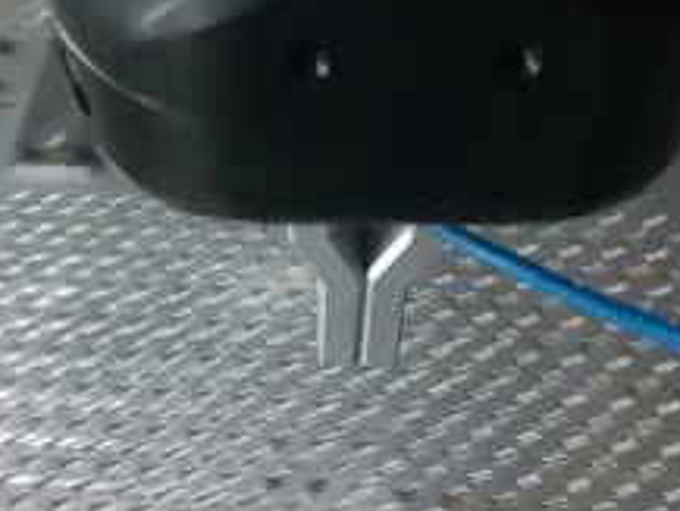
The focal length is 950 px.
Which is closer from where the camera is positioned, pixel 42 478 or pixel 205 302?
pixel 42 478

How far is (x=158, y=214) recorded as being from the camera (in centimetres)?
51.6

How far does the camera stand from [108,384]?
463 millimetres

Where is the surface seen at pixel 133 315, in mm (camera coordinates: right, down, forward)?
(-106, 31, 483)

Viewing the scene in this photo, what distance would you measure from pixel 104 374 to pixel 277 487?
0.353 ft

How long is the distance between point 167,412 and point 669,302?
0.795ft

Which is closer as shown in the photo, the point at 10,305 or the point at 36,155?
the point at 10,305

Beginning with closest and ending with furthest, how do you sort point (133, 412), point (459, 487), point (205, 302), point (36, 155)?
point (459, 487) → point (133, 412) → point (205, 302) → point (36, 155)

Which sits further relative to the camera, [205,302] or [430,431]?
[205,302]

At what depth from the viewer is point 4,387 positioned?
468mm

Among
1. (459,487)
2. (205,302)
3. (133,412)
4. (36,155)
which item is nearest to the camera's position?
(459,487)

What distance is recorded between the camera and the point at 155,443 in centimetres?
44.4

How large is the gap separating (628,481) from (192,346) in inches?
8.32

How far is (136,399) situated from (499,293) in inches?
7.26

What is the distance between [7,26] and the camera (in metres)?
0.604

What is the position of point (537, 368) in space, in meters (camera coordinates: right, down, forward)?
(0.091, 0.052, 0.443)

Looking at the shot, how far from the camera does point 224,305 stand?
480mm

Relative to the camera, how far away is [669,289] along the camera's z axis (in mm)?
458

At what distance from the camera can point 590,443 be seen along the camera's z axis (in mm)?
422

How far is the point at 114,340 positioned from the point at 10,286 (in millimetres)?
70

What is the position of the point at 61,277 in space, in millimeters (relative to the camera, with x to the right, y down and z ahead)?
(-148, 12, 499)

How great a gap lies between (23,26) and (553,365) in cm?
39.1

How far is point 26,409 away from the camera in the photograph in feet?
1.511
